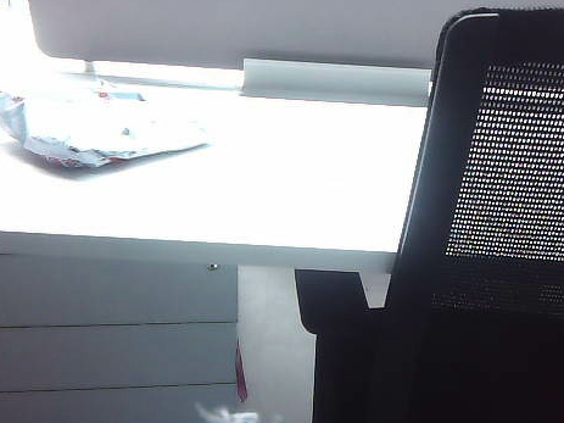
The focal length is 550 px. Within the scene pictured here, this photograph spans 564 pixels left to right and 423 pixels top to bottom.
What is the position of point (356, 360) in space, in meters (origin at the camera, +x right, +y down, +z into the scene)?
(0.085, 0.170, 0.628)

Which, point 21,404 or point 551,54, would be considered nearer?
point 551,54

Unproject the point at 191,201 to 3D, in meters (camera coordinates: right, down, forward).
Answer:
(-0.094, -0.010, 0.584)

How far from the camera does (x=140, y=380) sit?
34.65 inches

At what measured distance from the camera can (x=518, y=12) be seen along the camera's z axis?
1.107 feet

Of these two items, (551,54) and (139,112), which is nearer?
(551,54)

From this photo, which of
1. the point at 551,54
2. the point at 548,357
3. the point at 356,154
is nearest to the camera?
the point at 551,54

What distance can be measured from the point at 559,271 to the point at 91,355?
0.68 meters

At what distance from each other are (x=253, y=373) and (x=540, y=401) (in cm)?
85.1

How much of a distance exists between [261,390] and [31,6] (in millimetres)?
906

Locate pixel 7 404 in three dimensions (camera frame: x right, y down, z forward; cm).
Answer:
(-42.3, 29.9, 88.5)

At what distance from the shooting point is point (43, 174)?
24.69 inches

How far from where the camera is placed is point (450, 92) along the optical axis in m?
0.38

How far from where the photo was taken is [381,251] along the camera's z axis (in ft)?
1.68

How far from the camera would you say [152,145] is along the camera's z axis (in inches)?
27.05

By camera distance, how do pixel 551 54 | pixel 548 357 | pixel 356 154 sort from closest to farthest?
pixel 551 54 < pixel 548 357 < pixel 356 154

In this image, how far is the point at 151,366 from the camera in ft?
2.85

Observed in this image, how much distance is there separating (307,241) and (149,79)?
0.68 meters

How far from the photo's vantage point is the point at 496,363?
0.53m

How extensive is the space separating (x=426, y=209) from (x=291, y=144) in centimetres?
36.8

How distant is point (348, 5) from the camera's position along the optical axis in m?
1.04

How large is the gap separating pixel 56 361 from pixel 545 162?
749 mm

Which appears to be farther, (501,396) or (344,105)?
(344,105)
